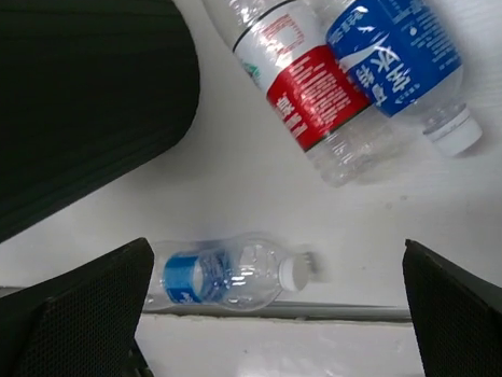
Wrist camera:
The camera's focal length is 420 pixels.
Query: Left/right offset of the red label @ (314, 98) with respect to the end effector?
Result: Right 0.018 m.
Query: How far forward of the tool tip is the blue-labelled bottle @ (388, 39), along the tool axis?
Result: 0.147 m.
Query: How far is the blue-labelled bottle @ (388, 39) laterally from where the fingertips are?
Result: Right 0.060 m.
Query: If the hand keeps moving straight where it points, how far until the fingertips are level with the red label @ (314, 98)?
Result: 0.149 m.
